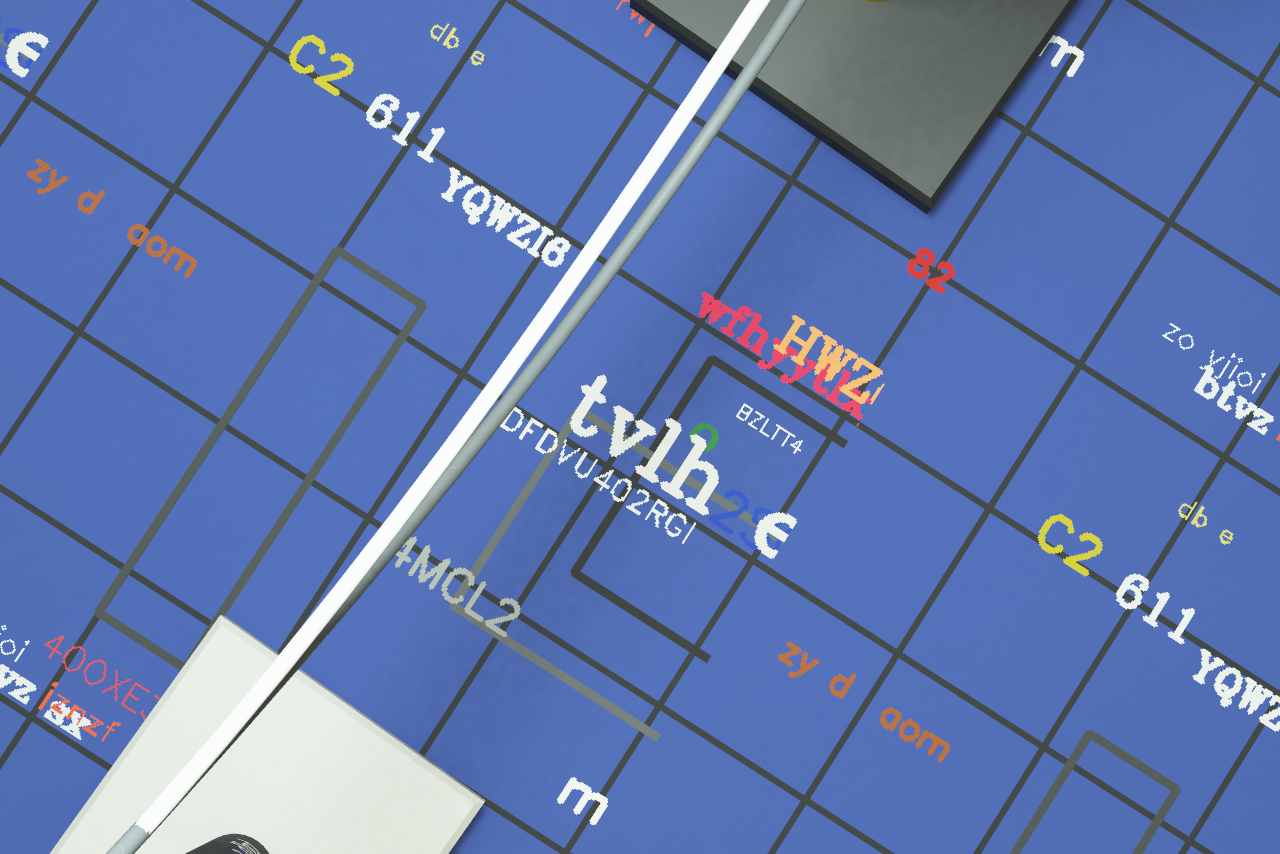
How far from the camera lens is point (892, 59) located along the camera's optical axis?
33.60 inches

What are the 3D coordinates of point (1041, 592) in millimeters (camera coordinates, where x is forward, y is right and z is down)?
(857, 117, 48)

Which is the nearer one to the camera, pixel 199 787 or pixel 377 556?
pixel 377 556

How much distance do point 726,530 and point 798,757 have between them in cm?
6.9

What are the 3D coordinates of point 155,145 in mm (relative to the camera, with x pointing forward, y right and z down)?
(861, -142, -83)

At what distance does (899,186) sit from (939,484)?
0.288ft

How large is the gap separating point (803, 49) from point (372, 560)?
1.115 feet

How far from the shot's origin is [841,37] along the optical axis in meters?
0.85

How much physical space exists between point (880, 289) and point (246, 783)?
0.23 m

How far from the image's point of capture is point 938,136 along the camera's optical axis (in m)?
0.85

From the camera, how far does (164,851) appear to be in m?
0.83

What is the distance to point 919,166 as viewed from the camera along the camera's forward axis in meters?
0.85

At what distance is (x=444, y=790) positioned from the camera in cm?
83.3

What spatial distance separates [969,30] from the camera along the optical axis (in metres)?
0.85

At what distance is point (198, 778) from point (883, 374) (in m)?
0.39

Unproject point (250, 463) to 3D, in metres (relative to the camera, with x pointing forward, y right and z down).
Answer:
(0.854, -0.113, 0.011)

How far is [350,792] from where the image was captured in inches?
32.77

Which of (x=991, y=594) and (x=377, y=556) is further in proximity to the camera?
(x=991, y=594)

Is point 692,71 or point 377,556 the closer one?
point 377,556

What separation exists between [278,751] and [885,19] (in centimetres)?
27.4

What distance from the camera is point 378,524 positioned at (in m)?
0.85
